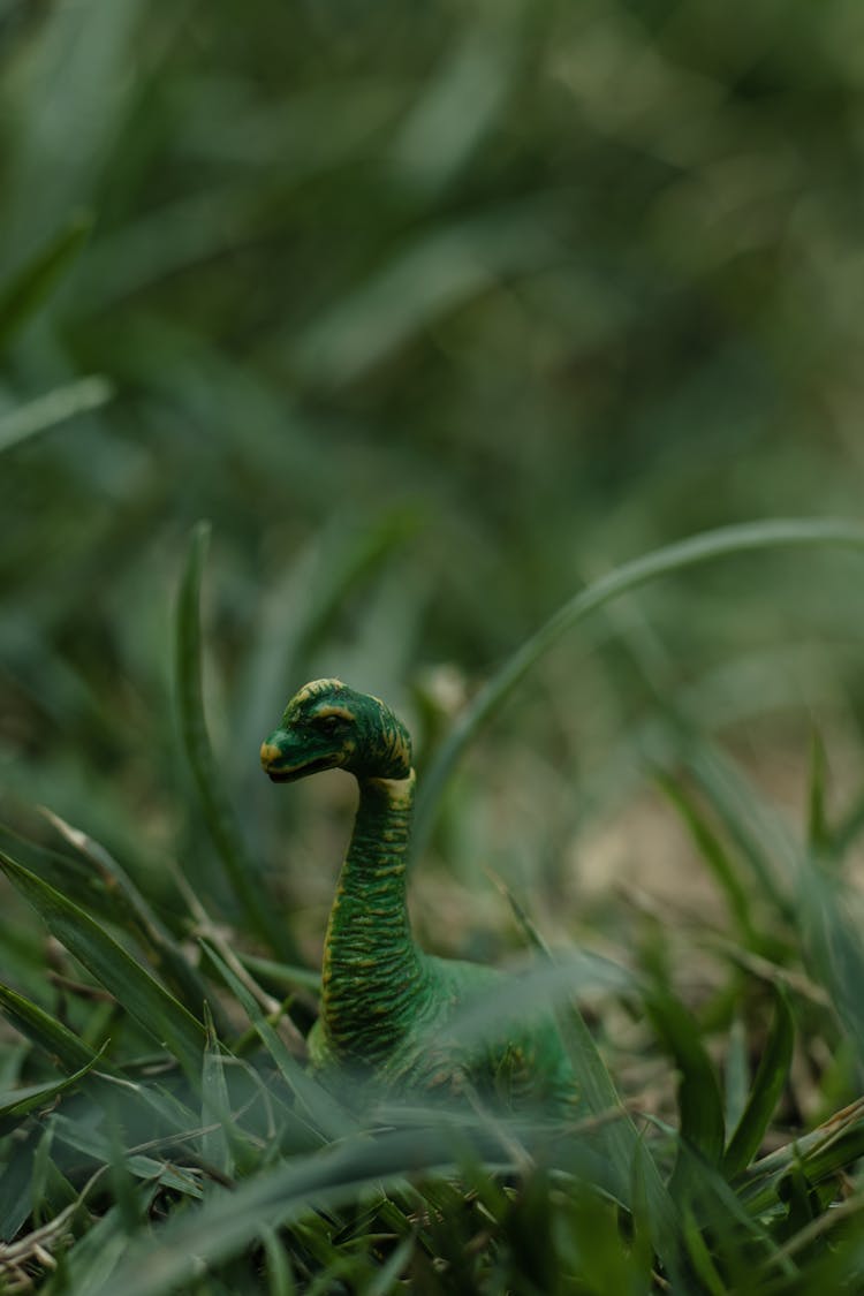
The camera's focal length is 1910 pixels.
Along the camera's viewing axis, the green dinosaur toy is 20 centimeters out.
